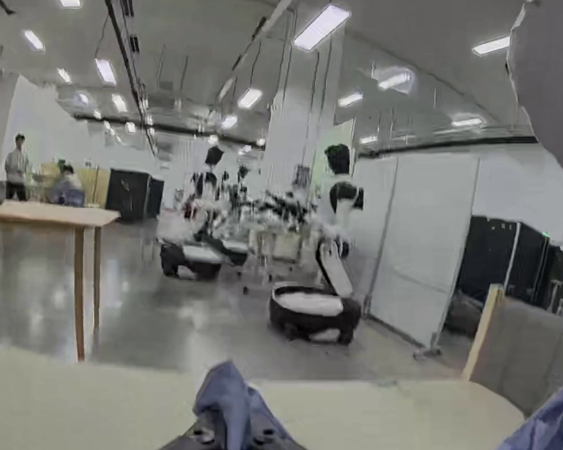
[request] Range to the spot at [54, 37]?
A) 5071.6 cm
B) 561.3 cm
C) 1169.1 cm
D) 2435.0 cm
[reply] B
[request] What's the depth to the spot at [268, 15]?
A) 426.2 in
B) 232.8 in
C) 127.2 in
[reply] B
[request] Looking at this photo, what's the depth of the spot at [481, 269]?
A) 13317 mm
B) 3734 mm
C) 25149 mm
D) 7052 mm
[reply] B
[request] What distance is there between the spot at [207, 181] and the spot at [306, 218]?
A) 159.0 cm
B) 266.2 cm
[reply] A
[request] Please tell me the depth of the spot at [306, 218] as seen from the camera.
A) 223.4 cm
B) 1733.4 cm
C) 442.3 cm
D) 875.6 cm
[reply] A
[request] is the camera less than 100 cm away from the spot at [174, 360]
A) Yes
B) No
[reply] B
